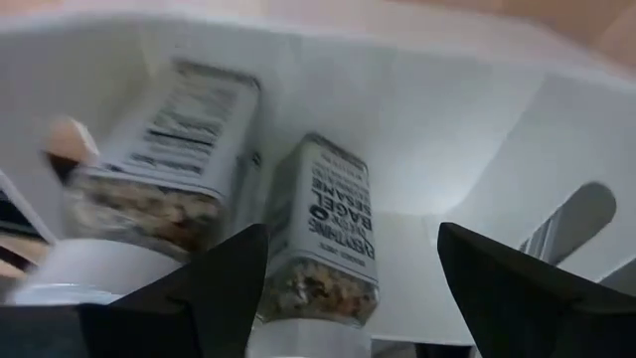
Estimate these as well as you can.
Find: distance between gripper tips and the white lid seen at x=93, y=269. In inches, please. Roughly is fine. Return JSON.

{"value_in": 3}

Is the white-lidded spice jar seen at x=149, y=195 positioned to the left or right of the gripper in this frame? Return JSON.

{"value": "left"}

